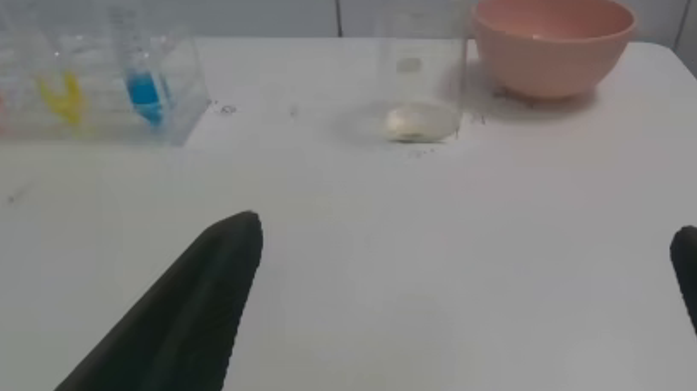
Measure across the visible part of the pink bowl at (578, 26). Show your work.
Real size ~ 12.6 cm
Edge pixels: (477, 44), (626, 44)
Apparent size = 626 - 477 = 149 px
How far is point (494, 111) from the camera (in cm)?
51.3
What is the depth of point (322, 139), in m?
0.477
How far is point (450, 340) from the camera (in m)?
0.310
